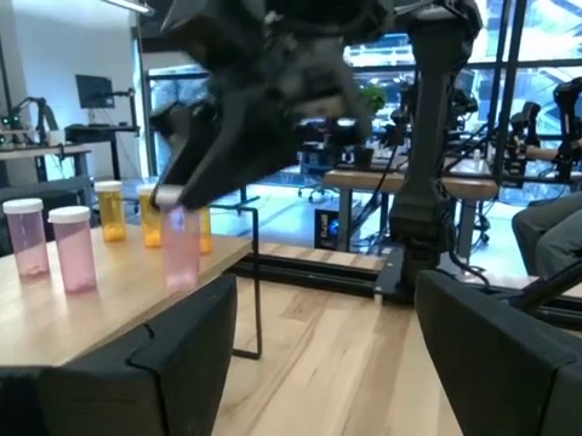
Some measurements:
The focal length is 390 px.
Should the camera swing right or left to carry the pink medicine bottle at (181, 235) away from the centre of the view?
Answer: right
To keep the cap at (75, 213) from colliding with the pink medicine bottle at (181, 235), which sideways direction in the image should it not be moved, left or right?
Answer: right
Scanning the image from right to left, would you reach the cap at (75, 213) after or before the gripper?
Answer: after
